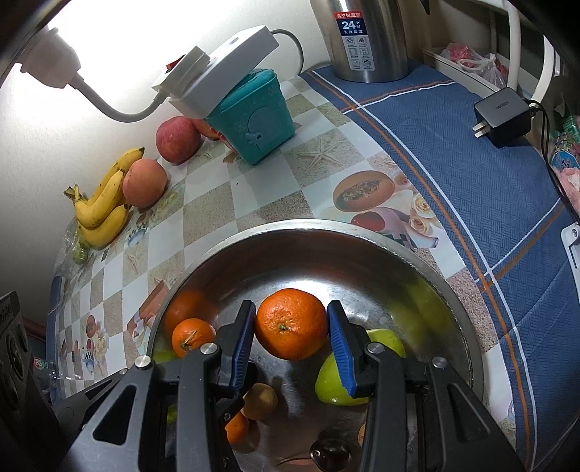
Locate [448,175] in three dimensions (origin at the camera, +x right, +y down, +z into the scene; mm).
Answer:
(138, -64, 148)

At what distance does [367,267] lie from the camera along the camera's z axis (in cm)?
12.9

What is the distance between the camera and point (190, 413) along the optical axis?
4.7 cm

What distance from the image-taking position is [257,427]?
0.124 metres

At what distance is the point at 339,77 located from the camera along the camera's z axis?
0.264m

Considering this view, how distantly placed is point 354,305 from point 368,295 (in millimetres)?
11

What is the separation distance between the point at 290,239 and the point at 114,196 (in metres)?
0.310

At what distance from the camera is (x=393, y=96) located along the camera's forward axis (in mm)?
209

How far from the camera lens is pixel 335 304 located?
11.3 cm

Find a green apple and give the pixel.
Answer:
(336, 381)

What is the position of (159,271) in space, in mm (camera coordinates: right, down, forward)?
(-145, 24, 219)

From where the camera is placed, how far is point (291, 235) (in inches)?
5.66

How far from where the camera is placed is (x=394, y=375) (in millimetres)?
60

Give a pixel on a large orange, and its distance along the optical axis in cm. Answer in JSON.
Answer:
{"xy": [291, 330], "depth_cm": 10.2}

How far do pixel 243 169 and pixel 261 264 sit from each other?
13.0cm

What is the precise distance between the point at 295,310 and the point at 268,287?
62 millimetres

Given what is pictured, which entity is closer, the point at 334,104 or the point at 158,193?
the point at 334,104

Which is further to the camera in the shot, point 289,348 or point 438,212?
point 438,212

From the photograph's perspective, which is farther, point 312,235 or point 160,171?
point 160,171
